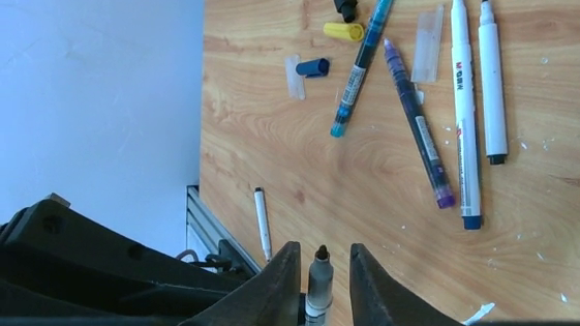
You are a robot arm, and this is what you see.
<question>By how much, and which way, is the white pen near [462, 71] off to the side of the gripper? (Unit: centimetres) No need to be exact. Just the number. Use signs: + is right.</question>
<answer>+8</answer>
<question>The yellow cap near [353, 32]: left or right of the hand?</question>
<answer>right</answer>
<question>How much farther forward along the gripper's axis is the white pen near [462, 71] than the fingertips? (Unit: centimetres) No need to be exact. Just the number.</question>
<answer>11</answer>
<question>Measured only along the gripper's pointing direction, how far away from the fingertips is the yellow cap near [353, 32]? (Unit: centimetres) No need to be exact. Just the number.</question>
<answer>20</answer>
